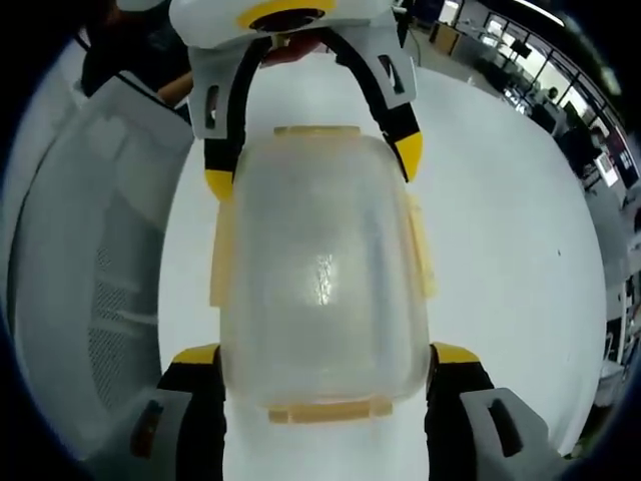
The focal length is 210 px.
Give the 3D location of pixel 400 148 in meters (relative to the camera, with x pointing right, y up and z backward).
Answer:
(0.051, 0.065, -0.125)

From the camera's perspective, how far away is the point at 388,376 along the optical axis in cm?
10.3

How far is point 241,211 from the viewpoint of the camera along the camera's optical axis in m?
0.129

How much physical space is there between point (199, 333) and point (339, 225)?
0.151 m

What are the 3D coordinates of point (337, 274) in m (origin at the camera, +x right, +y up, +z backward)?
(0.008, -0.016, -0.125)

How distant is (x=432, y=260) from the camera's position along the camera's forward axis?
185 mm

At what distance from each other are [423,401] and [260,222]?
0.205 metres

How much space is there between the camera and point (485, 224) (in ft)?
0.667

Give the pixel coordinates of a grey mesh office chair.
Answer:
[90, 281]

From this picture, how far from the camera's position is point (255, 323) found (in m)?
0.114

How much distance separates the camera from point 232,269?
122 mm

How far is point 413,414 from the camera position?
0.137 metres

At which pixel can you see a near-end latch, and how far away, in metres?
(329, 410), 0.096 metres

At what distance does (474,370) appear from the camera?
0.210ft

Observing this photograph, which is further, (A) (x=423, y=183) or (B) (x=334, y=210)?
(A) (x=423, y=183)

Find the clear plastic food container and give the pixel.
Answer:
[321,272]

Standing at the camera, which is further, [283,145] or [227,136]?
[283,145]

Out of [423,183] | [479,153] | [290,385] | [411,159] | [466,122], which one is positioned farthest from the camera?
[466,122]

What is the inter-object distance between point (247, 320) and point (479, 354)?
0.726 ft

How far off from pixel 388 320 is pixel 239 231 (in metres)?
0.106
